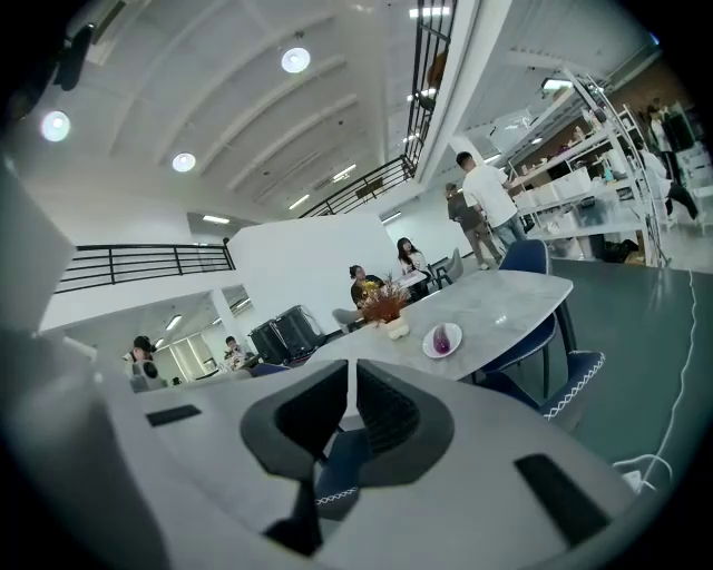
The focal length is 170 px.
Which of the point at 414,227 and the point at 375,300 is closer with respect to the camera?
the point at 375,300

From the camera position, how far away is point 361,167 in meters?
7.281

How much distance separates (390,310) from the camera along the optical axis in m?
0.664

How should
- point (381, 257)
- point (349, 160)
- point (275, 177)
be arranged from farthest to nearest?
point (349, 160) → point (275, 177) → point (381, 257)

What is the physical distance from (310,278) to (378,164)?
6.832m

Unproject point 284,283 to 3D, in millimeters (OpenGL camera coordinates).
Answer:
(-1781, -54, -4090)

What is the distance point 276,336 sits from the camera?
141.86 inches

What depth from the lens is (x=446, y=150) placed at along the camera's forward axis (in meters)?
2.605

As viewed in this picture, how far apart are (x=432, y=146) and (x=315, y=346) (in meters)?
4.882

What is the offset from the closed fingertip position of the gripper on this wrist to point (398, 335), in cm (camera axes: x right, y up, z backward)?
(18.8, -17.5, -56.9)

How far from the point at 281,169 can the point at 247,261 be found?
13.737 ft

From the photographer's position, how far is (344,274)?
375.0cm

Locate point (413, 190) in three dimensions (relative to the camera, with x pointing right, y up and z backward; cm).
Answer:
(176.6, 271.7, -457.5)

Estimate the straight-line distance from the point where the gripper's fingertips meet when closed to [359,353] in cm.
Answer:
69.4

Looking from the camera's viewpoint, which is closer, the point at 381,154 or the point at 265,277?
the point at 265,277

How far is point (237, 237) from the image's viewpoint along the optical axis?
4205mm

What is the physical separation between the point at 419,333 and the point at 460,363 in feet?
0.886

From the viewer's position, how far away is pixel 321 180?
7.476m

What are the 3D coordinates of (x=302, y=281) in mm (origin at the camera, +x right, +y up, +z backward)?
(-1273, 3, -3983)

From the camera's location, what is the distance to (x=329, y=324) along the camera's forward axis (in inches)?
157.55

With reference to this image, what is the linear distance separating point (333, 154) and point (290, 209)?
11.730 ft

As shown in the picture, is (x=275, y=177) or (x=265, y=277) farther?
(x=275, y=177)

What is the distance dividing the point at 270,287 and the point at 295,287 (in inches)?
31.03

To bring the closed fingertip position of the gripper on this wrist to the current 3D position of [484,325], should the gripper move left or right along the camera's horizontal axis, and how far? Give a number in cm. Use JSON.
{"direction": "right", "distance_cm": 40.5}

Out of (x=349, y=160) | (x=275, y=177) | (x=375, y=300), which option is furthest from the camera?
(x=349, y=160)

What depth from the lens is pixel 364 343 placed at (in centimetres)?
81.7

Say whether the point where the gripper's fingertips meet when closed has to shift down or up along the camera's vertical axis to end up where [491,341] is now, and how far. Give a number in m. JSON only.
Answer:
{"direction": "down", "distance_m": 0.106}
